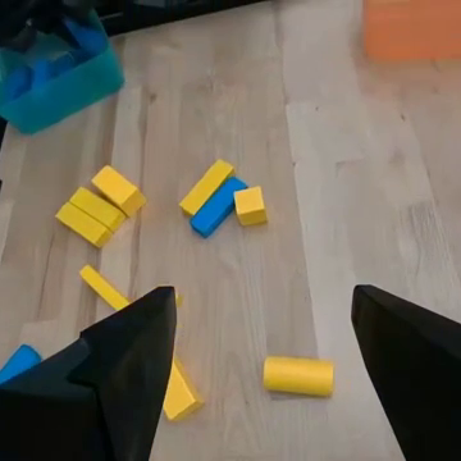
[request] If we keep only the pixel columns to the left of the short yellow block at (78, 222)'s center, is the blue block at (218, 206)'s center kept?
[reply] no
[request] Would pulling the short yellow block at (78, 222) toward the blue block at (218, 206) mean dragging it to the right in the image?
[reply] yes
